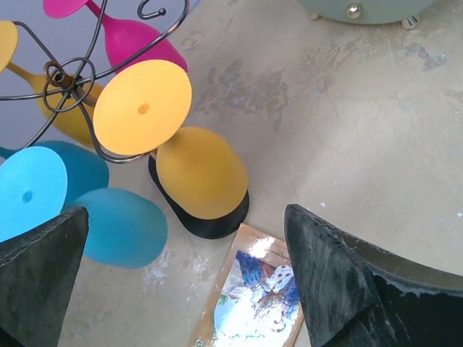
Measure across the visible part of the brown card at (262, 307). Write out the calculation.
Physical size ≈ 13.0 cm
Edge pixels: (214, 287), (301, 324)
Apparent size = √((301 - 214)² + (324 - 287)²) = 95 px
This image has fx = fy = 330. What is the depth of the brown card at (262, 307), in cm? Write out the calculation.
Depth = focal length × physical size / apparent size = 330 × 13.0 / 95 = 45.2 cm
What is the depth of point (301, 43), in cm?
59.0
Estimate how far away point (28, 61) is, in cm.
58.3
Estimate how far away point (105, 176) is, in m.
0.417
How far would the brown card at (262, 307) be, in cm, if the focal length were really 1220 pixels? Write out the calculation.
Depth = focal length × physical size / apparent size = 1220 × 13.0 / 95 = 166.9 cm
